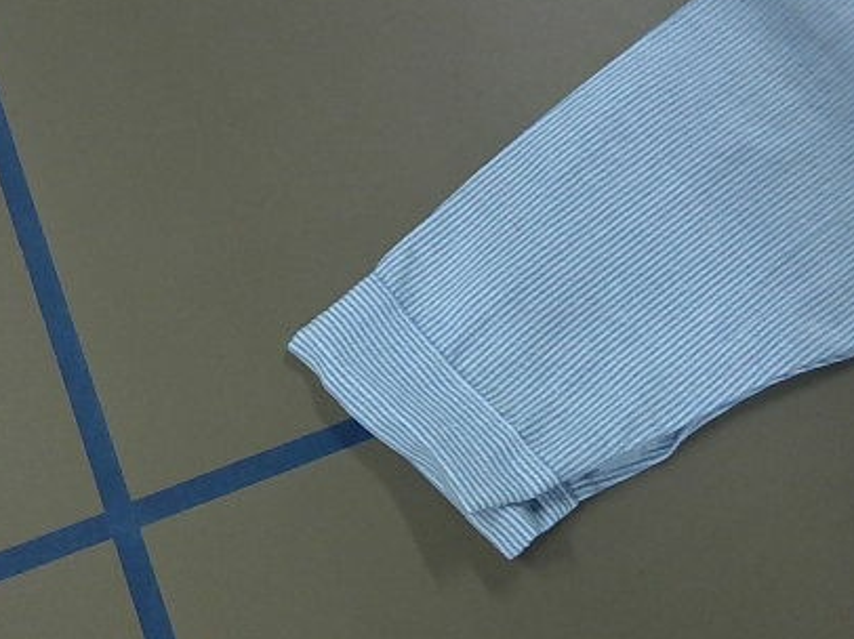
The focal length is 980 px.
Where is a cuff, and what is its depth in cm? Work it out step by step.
Position in the image: (371, 356)
Endpoints: (328, 308), (535, 537)
Span in the image = sqrt((535 - 328)^2 + (537 - 308)^2) = 309 px
True span: about 11.2 cm
Depth = focal length * true span / span in the image = 980 * 11.2 / 309 = 35.5 cm
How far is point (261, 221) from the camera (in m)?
0.381
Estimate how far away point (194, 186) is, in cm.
38.4
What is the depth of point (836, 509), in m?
0.353
